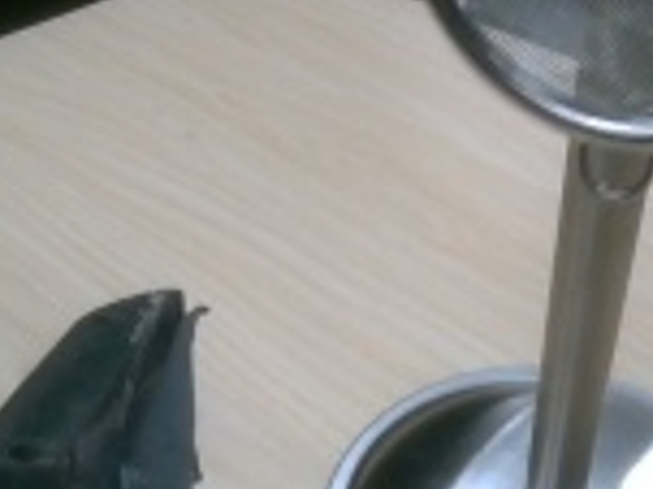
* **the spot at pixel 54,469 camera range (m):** 0.07
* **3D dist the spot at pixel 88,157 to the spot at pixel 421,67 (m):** 0.19
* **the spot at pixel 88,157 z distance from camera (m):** 0.48
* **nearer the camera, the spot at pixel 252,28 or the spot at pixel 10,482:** spot at pixel 10,482
